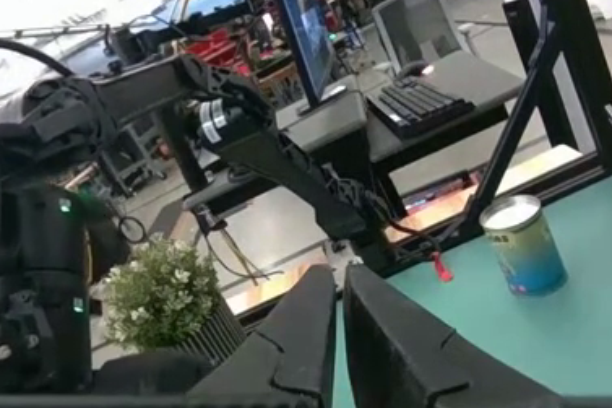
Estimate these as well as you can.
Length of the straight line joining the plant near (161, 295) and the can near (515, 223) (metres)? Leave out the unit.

0.428

